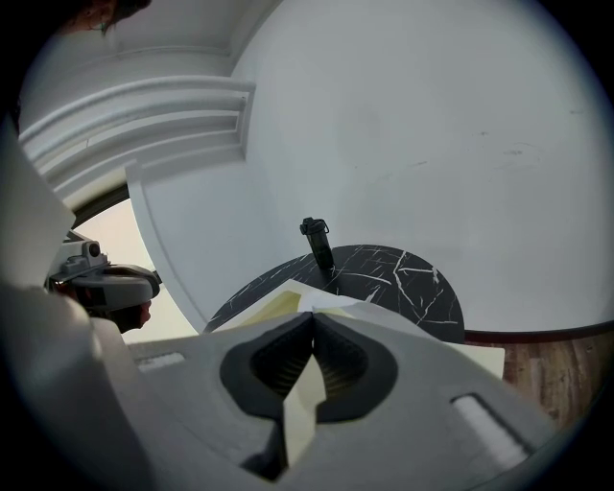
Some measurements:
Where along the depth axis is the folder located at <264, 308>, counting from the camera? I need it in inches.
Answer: In camera coordinates, the folder located at <264, 308> has a depth of 15.4 in.
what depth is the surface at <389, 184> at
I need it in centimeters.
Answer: Along the camera's viewing axis, the surface at <389, 184> is 58.8 cm out.
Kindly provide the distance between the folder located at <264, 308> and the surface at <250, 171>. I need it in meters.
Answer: The folder located at <264, 308> and the surface at <250, 171> are 1.375 m apart.
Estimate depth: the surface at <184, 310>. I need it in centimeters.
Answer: The distance between the lens and the surface at <184, 310> is 91.7 cm.
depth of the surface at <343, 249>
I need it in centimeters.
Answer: The surface at <343, 249> lies at roughly 71.9 cm from the camera.
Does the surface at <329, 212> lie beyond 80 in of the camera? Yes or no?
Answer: No.
